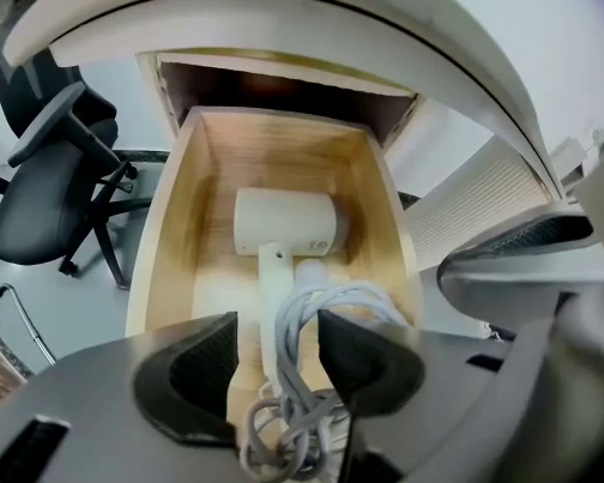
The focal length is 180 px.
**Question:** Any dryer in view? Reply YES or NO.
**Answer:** YES

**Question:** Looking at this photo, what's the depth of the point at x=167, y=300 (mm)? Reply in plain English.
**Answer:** Looking through the camera, the point at x=167, y=300 is about 118 mm away.

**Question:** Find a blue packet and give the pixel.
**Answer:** I don't see the blue packet anywhere in the frame.

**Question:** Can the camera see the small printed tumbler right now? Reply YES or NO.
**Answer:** NO

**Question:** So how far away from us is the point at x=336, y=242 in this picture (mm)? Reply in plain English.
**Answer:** From the lens, the point at x=336, y=242 is about 187 mm away.

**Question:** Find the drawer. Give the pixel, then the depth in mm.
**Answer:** x=164, y=235, 112 mm

